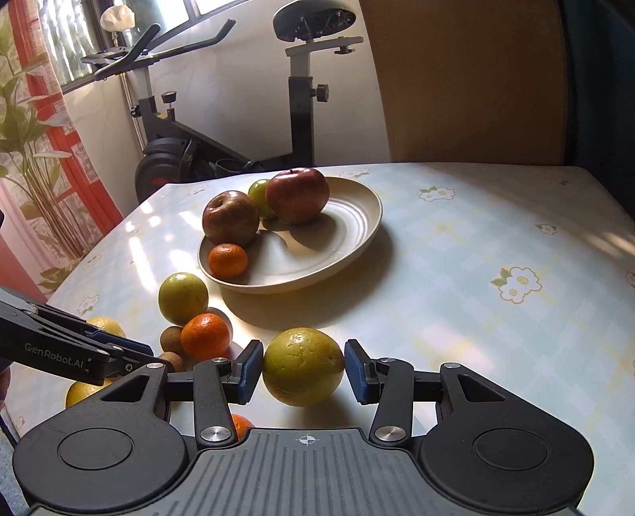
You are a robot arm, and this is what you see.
Checking: how far is point [275, 477] from my camera right now? Answer in a sentence.
=> The distance between the camera and point [275, 477] comes out to 4.6cm.
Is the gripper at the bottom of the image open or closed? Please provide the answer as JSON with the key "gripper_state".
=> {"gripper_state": "open"}
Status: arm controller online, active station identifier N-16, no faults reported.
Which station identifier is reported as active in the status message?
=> The active station identifier is N-16.
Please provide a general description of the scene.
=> A table covered with a pale, flower-patterned cloth holds a light-coloured plate and an assortment of round fruit, some on the plate and some directly on the cloth. A black gripper extends into view from the bottom edge, and part of another black device is visible at the left. An exercise bike stands behind the table near a window, beside a brown panel and a dark curtain-like surface.
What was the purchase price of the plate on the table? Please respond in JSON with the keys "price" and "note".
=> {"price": null, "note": "The price of the plate cannot be determined from the photo."}
